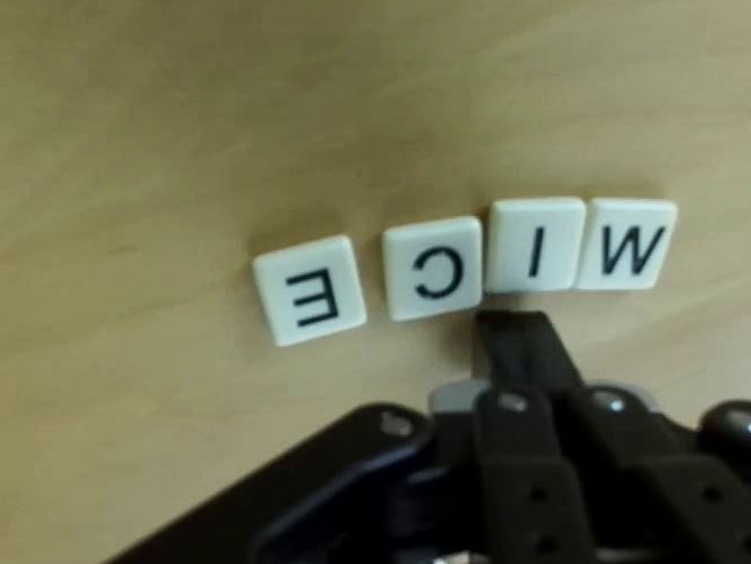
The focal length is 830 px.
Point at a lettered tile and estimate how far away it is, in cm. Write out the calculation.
Location: (308, 280)
Edge pixels: (263, 302), (359, 278)
Size in the image = sqrt((359 - 263)^2 + (302 - 278)^2) = 99 px
True size ≈ 1.8 cm
Depth = focal length * true size / size in the image = 830 * 1.8 / 99 = 15.1 cm
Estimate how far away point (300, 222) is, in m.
0.151
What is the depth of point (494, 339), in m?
0.154
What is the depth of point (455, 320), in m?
0.169
